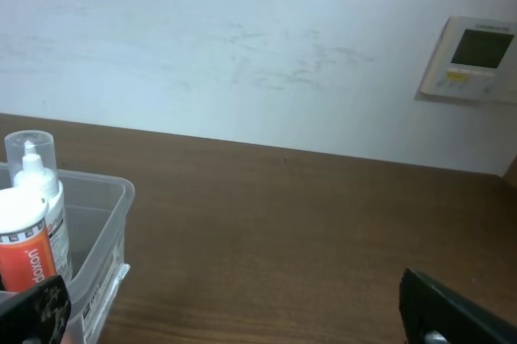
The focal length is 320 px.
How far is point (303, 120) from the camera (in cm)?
59.8
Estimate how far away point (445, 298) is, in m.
0.070
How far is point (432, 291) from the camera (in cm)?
7.5
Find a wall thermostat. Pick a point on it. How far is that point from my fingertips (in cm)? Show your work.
Where the fingertips would meet: at (220, 293), depth ≈ 9.5 cm
Wall thermostat: at (481, 45), depth ≈ 50.9 cm
Ahead = object depth − fingertip depth = 50.9 − 9.5 = 41.4 cm
Right of the fingertips ≈ 41.9 cm
Down from the fingertips ≈ -24.5 cm
Straight-line distance = √(ahead² + right² + down²) = √(41.4² + 41.9² + (-24.5)²) = 63.8 cm
